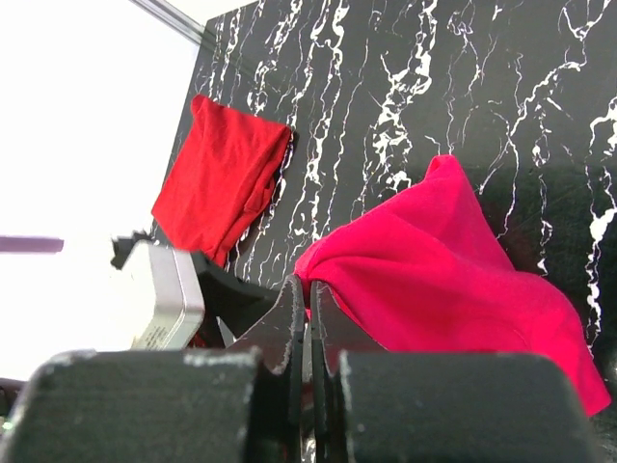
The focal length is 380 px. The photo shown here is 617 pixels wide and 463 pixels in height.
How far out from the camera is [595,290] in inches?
11.58

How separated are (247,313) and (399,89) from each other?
329 millimetres

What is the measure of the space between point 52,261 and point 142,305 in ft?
2.225

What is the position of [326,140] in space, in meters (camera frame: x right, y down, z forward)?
(0.019, -0.127, 0.505)

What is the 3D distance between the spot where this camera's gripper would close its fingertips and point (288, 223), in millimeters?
373

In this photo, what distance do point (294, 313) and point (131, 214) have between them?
0.771 meters

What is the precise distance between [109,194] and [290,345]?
0.775 meters

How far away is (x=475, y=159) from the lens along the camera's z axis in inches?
14.72

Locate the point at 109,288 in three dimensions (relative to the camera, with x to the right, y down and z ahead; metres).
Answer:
(-0.088, 0.023, 0.162)

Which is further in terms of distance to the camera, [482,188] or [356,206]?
[356,206]

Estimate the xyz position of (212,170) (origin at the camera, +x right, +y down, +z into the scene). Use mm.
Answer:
(-158, -104, 599)

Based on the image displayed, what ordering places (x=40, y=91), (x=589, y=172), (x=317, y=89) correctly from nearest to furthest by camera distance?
1. (x=589, y=172)
2. (x=317, y=89)
3. (x=40, y=91)

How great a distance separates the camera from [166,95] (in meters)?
0.790

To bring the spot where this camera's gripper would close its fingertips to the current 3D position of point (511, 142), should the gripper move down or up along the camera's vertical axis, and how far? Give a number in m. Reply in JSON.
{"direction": "up", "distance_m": 0.108}

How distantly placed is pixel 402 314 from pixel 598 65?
310 mm

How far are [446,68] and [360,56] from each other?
130mm

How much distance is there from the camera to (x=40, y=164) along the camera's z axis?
2.130ft

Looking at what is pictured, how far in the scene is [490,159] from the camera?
365 mm

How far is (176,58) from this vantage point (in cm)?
79.3

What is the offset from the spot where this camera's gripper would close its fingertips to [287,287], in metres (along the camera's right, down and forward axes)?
(-0.006, -0.002, -0.022)

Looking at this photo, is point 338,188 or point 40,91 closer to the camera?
point 338,188

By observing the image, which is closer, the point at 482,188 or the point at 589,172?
the point at 589,172

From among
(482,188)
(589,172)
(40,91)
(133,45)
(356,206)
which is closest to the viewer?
(589,172)

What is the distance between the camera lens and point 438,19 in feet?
1.417

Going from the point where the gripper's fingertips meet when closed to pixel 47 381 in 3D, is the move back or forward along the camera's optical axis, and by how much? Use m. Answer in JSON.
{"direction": "back", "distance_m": 0.116}

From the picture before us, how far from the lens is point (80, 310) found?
0.734 m

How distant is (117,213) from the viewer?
29.74 inches
